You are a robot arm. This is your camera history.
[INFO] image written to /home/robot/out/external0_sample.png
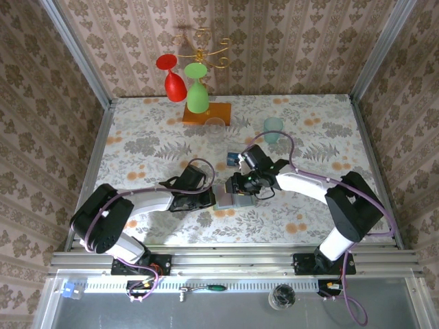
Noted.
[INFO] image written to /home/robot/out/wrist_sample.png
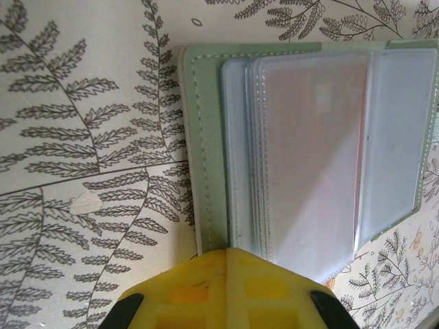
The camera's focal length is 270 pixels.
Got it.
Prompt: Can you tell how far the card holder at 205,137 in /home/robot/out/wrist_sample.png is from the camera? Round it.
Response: Around 3 in.

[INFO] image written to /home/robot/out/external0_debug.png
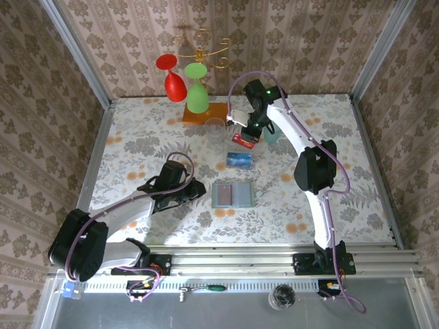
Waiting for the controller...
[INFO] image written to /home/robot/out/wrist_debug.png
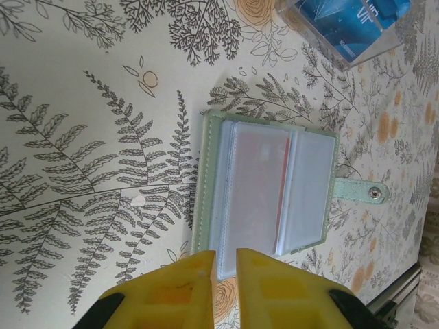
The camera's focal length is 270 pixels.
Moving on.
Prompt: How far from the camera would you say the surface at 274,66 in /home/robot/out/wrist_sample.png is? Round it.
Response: 3 in, roughly.

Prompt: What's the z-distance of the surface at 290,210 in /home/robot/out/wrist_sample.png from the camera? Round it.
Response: Roughly 4 in.

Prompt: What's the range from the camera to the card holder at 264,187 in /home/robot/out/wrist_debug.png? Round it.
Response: Roughly 7 in.

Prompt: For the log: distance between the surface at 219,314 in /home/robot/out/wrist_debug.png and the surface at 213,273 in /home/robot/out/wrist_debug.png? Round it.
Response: 5 in

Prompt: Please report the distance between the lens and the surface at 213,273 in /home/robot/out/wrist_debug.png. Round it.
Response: The depth is 3 in.

